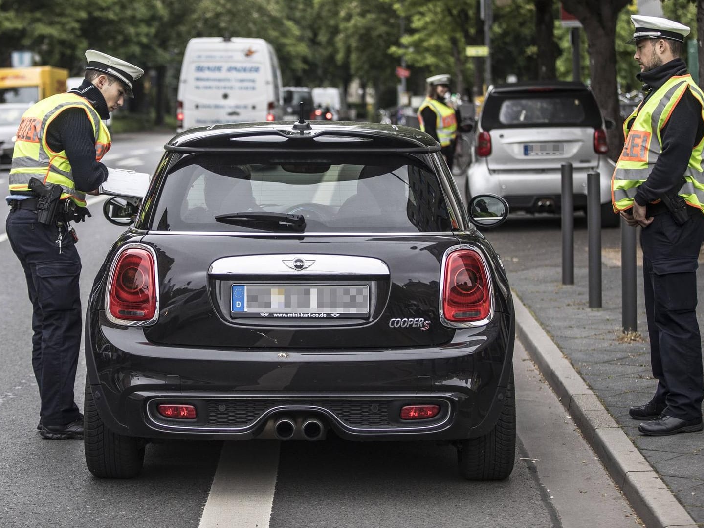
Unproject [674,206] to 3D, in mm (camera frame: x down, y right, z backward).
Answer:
(-256, 1438, -10872)

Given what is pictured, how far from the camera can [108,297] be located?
31.8 feet

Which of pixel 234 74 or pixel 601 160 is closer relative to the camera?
pixel 601 160

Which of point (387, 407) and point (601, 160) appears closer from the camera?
point (387, 407)

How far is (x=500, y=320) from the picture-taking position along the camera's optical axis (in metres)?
9.67

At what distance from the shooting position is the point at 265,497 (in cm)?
987

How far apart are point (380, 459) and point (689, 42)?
2359cm

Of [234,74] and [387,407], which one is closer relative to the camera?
[387,407]

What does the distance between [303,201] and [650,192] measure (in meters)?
1.80

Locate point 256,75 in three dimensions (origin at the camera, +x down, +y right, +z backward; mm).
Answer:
(-4344, -2192, -56261)

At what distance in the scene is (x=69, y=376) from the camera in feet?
38.7

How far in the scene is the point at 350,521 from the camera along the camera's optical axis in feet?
30.6

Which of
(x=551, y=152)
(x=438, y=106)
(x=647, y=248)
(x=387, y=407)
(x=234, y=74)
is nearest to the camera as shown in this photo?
(x=387, y=407)

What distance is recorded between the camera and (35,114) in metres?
11.6

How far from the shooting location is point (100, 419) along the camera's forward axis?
9.98 meters

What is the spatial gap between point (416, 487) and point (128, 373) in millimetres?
1478

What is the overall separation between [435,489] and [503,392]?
0.74 m

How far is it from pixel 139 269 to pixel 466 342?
1.31 m

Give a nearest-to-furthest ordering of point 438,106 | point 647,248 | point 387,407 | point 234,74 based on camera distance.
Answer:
1. point 387,407
2. point 647,248
3. point 438,106
4. point 234,74

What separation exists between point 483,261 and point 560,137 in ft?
63.3

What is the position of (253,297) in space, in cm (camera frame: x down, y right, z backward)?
(13, -38, -935)

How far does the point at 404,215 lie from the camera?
9.79 m

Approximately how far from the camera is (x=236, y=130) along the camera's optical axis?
10.2 m
